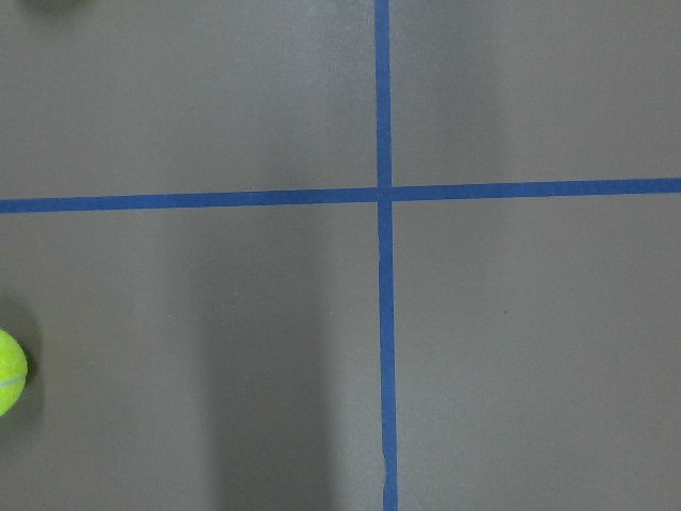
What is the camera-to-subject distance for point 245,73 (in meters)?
0.35

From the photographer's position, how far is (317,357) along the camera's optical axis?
1.149 ft

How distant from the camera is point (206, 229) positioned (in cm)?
35.5

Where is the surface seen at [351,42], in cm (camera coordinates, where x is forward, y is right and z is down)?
(34.8, 0.8, -15.0)

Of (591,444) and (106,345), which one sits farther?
(106,345)

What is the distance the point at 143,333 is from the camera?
35.8cm

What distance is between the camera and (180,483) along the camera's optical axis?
1.171ft

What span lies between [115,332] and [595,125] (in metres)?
0.37

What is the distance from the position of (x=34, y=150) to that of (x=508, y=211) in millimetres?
348

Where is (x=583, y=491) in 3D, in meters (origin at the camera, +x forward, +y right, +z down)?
(0.338, 0.168, 0.164)

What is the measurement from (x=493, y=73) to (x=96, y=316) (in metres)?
0.33

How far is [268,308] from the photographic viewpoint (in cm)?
35.2

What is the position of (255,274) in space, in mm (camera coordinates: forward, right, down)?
(353, -61, 15)

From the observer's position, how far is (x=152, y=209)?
0.36m

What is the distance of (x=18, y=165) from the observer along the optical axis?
1.198 ft

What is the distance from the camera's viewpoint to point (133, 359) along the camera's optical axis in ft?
1.18

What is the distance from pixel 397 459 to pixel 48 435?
0.845 ft

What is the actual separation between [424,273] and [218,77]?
20.4 cm

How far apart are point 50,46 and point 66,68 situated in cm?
2.1
